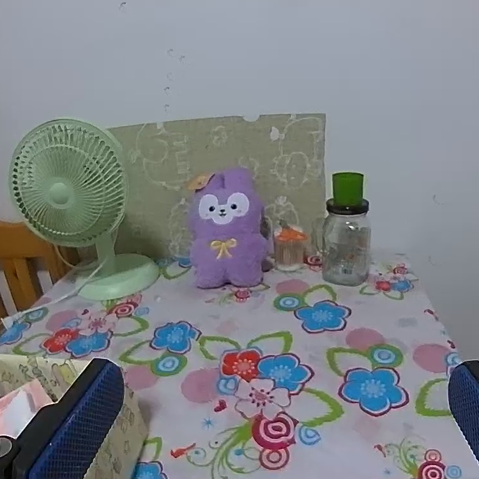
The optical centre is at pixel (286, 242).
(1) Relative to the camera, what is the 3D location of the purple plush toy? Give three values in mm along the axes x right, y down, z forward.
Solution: (-104, -66, 683)
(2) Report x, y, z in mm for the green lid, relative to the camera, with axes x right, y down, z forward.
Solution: (99, -107, 622)
